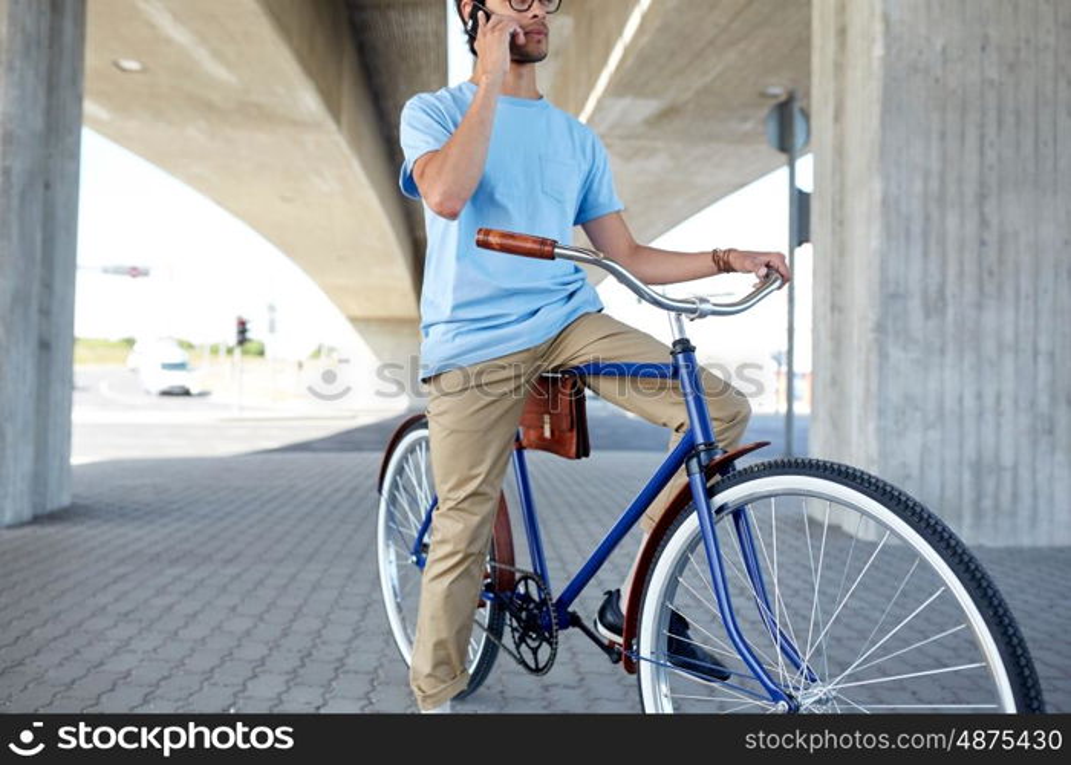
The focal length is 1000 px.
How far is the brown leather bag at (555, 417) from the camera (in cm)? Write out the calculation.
Endpoints: (558, 373), (558, 456)
Real size ≈ 18.9 cm
Apparent size = 456 − 373 = 83 px
Distance = focal length × real size / apparent size = 1000 × 18.9 / 83 = 227.7 cm
